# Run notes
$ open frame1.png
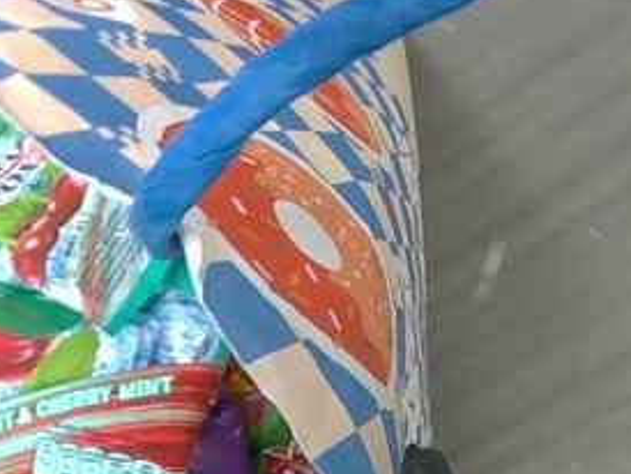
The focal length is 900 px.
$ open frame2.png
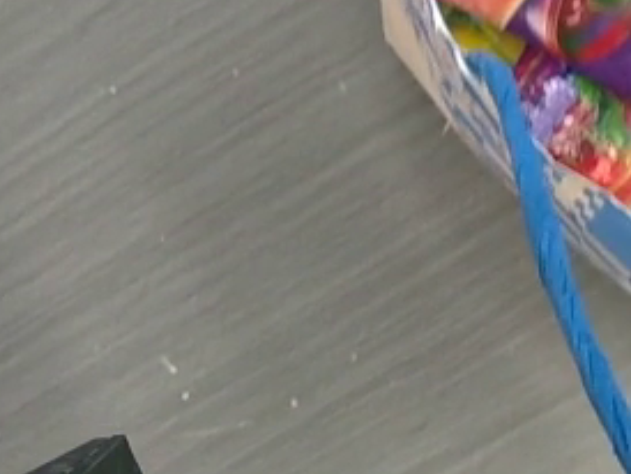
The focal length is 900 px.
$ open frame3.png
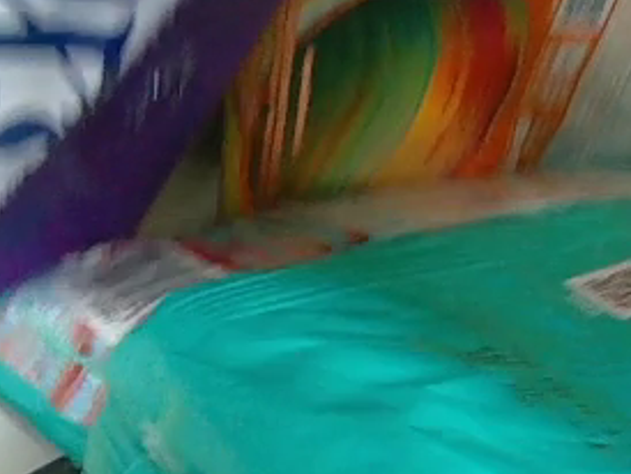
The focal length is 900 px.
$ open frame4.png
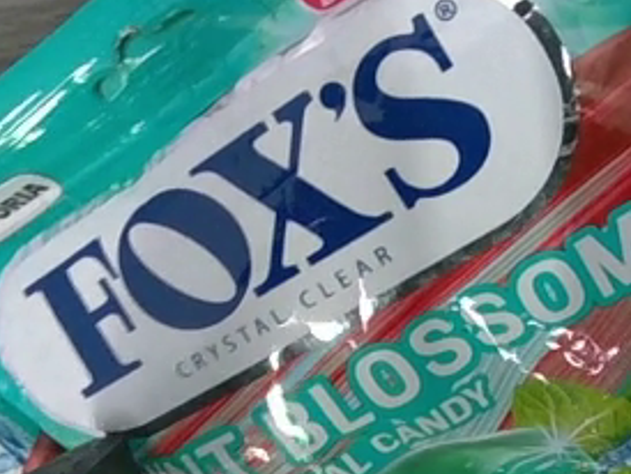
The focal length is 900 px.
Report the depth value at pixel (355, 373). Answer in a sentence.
It's about 12.0 centimeters away.

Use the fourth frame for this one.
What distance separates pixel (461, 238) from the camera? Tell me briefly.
About 11.2 centimeters from the camera.

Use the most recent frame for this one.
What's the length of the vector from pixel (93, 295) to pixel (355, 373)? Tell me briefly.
Straight line: 3.8 centimeters.

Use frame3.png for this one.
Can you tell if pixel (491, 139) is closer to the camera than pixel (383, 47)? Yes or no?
No.

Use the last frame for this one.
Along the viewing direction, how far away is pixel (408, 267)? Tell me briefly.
Roughly 11.4 centimeters from the viewpoint.

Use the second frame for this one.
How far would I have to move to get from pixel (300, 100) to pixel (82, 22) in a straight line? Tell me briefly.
About 12.7 centimeters apart.

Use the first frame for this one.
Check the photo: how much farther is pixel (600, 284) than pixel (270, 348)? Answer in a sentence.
I'd say 22.0 centimeters.

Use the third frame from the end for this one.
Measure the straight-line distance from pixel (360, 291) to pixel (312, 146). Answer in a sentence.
That's roughly 7.6 centimeters.

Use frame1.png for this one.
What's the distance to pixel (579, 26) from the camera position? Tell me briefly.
Estimated at 33.1 centimeters.

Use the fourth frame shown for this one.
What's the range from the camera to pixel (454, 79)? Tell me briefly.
10.7 centimeters or so.

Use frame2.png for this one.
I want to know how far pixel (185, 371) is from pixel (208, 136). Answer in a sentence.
I get 11.8 centimeters.

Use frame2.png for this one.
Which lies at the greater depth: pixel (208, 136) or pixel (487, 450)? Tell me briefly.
Looks like pixel (208, 136).

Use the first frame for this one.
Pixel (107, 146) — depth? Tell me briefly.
11.5 centimeters, roughly.

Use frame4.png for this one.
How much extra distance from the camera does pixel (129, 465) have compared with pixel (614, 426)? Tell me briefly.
by 2.4 centimeters

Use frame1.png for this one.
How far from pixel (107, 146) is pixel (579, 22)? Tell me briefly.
Roughly 25.6 centimeters in a straight line.

